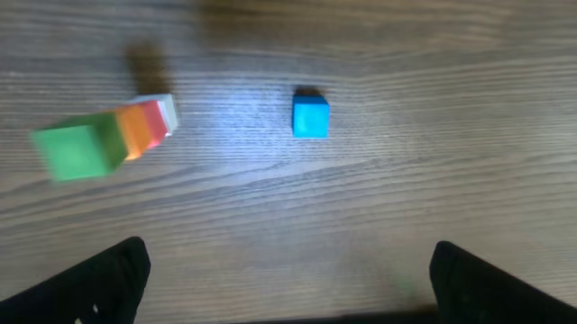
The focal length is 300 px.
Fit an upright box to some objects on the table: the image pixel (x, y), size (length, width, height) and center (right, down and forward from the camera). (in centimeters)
1. blue cube: [311, 113], [2.9, 2.6, 2.7], [1.6, -3.7, 22.8] cm

